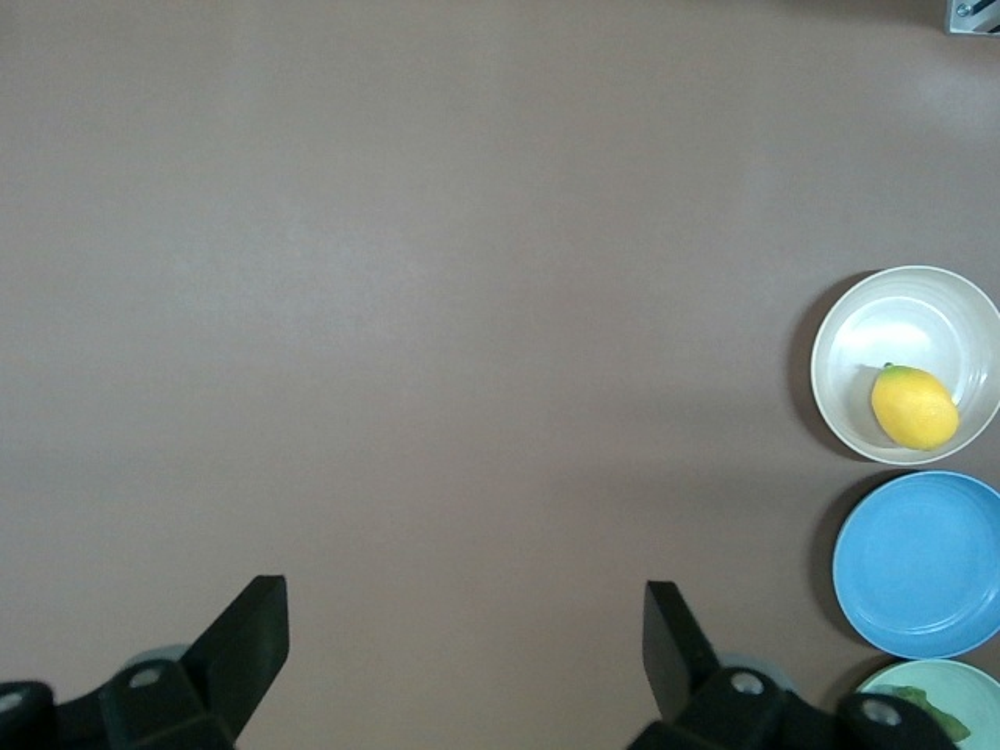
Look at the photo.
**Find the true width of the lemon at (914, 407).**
about 3 inches

